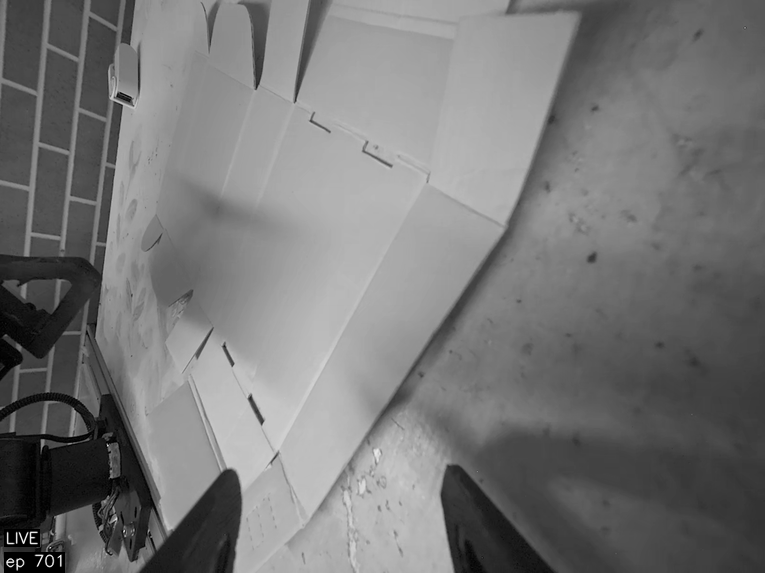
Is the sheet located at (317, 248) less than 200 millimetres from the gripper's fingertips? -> yes
